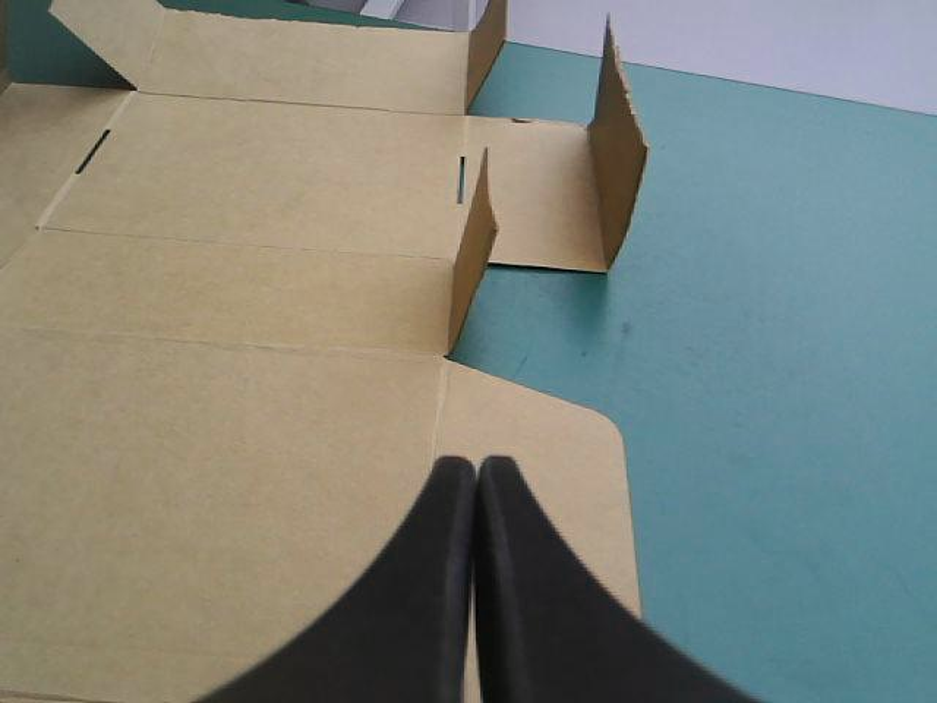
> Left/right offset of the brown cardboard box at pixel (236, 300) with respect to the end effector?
14.3 cm to the left or so.
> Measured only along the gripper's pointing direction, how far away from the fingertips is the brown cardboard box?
The brown cardboard box: 31.6 cm.
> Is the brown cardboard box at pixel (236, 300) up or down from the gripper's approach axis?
Go down.
